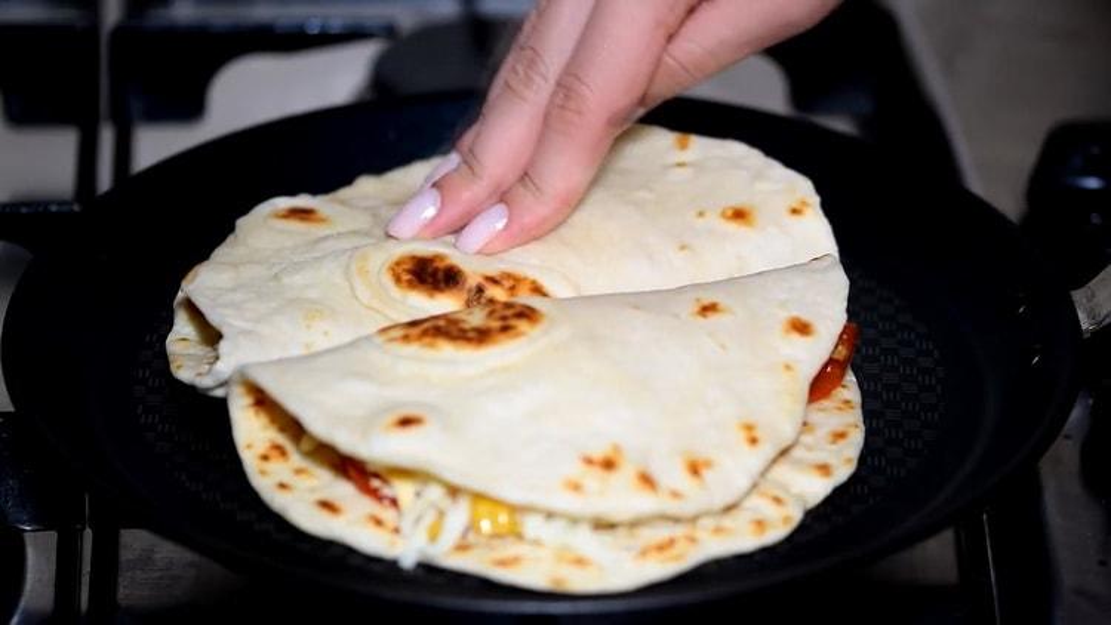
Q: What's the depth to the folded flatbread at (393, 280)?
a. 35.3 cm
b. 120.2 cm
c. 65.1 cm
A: c.
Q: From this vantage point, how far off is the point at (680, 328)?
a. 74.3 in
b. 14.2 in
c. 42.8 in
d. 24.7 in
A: d.
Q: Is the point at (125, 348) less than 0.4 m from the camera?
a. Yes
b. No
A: b.
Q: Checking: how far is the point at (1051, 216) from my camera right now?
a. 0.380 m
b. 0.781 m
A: b.
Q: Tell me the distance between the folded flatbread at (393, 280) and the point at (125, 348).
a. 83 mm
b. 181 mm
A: a.
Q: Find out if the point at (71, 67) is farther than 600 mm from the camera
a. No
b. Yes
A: b.
